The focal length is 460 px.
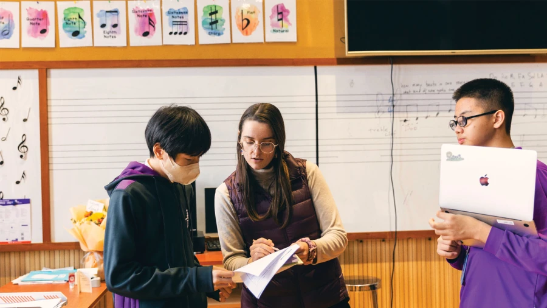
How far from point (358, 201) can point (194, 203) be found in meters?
1.05

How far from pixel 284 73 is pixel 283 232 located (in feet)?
4.68

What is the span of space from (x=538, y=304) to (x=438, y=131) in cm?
180

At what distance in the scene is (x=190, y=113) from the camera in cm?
139

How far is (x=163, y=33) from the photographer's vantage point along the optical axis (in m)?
2.85

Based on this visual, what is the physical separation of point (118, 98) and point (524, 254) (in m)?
2.39

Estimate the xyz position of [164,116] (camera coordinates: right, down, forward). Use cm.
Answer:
(-33, -11, 137)

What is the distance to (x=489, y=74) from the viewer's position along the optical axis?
2.98 meters

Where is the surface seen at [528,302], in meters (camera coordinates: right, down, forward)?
(0.72, 0.42, 1.30)

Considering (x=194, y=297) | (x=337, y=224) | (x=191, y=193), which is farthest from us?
(x=191, y=193)

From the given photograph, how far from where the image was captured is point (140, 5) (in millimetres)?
2836

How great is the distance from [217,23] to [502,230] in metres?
2.12

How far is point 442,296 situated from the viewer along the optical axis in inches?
120

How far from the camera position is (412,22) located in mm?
2859

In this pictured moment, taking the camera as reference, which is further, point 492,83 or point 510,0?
point 510,0

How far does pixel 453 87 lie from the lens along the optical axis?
9.73 ft

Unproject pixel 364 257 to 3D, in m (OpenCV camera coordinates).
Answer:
(0.60, 0.67, 3.00)

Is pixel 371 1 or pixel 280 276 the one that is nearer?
pixel 280 276

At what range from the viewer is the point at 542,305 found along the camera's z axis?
130 cm

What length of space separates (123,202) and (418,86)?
224 centimetres

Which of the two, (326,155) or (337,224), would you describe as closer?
(337,224)

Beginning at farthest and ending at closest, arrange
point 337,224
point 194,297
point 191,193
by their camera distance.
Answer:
point 191,193 → point 337,224 → point 194,297

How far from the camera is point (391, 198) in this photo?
2.98m
